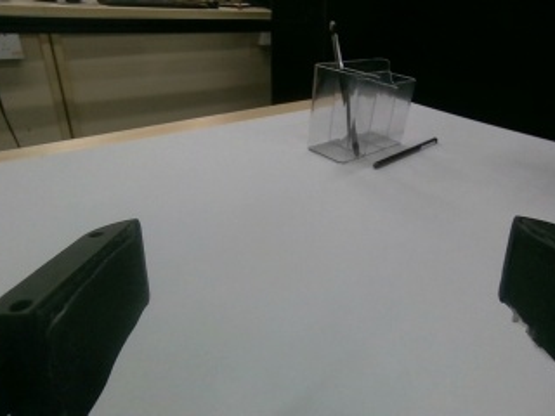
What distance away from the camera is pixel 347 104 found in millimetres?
412

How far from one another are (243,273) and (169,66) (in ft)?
5.00

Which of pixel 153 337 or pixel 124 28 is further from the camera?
pixel 124 28

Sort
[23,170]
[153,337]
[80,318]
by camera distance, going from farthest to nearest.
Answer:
1. [23,170]
2. [153,337]
3. [80,318]

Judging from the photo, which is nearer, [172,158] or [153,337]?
[153,337]

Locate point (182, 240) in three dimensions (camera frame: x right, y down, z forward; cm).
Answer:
(-7.2, 2.5, 29.0)

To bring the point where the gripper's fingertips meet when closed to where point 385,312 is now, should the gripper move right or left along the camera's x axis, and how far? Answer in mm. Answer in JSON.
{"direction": "right", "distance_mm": 56}

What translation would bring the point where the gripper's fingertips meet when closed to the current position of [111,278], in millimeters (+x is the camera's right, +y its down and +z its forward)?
(-46, 7, -36)

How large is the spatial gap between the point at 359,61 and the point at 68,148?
1.255 ft

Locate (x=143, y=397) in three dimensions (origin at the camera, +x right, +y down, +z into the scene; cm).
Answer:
(-6.4, 9.0, 17.9)

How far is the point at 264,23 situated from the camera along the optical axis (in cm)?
139.7

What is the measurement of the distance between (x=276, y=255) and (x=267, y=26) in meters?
1.35

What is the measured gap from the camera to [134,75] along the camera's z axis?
150.3 cm

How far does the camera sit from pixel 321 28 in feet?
4.05

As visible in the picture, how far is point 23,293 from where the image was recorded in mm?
62

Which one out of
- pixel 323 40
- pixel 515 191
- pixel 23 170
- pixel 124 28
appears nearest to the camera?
pixel 23 170

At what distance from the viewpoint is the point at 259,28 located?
1.39 metres

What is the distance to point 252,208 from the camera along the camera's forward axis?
1.101 ft

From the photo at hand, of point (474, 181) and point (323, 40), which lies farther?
point (323, 40)

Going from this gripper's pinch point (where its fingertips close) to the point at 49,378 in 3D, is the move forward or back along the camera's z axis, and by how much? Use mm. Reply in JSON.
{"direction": "back", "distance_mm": 55}

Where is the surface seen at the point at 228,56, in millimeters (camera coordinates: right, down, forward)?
(-227, -699, 1736)

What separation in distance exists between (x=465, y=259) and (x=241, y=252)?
17.4cm

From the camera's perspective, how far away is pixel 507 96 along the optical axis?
0.84 metres

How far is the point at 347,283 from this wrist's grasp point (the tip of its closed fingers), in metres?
0.15

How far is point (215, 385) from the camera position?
0.612 ft

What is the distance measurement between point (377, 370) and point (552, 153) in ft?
1.58

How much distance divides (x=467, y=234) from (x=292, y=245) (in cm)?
15.4
